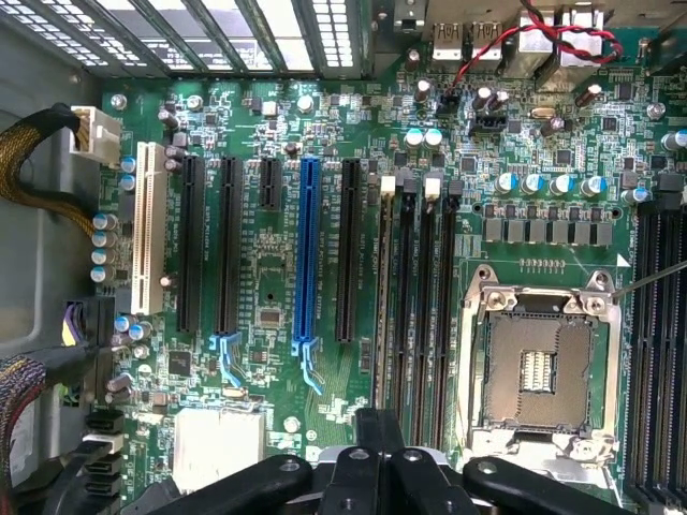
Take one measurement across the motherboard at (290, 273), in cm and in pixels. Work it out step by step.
Physical size ≈ 27.2 cm
Opposite edges: (93, 273), (634, 275)
Size in pixels = √((634 - 93)² + (275 - 273)²) = 541 px
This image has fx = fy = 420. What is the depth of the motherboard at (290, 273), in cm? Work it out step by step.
Distance from the camera = focal length · physical size / size in pixels = 420 · 27.2 / 541 = 21.1 cm
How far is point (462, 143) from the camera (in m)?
0.211
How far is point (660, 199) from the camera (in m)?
0.191
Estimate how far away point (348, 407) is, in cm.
21.7
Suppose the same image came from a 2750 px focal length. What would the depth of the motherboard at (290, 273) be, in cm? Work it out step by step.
Distance from the camera = focal length · physical size / size in pixels = 2750 · 27.2 / 541 = 138.3 cm
